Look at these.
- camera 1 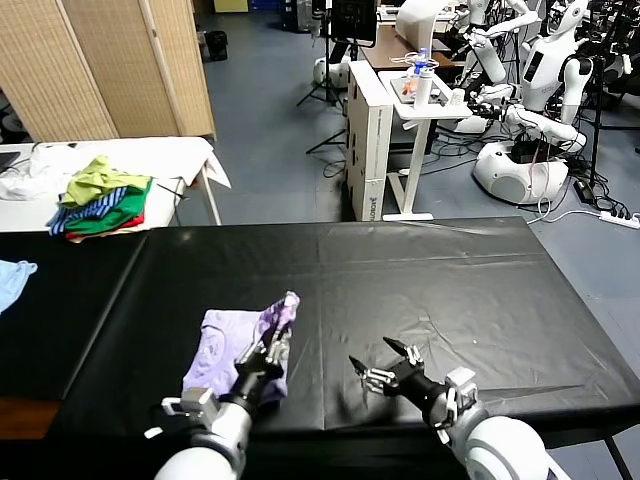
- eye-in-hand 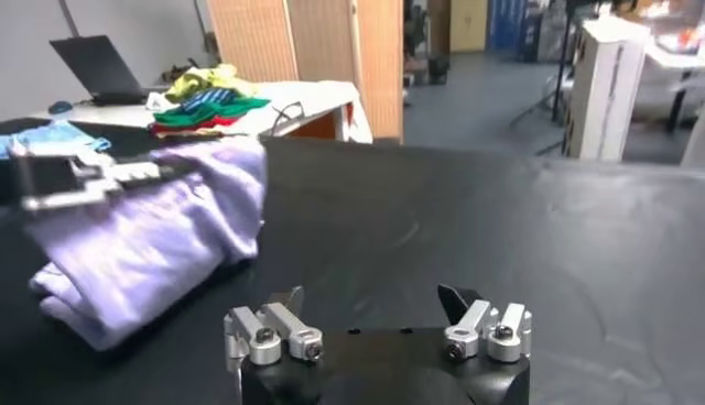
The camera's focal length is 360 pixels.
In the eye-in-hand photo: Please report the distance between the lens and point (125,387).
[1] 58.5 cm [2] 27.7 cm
2
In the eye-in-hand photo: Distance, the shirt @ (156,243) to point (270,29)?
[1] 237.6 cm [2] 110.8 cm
1
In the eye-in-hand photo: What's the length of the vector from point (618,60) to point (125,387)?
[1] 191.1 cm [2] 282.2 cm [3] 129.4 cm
3
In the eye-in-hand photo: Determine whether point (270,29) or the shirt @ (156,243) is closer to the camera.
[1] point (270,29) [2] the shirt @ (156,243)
2
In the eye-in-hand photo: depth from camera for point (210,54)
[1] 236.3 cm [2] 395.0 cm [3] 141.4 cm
2
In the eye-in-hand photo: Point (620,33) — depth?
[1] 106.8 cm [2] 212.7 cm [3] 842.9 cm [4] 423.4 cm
1
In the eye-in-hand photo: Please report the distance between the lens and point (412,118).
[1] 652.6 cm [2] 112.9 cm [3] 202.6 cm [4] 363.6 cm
4
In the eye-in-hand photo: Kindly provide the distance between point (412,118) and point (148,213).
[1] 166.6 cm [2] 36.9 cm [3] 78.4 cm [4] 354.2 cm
4
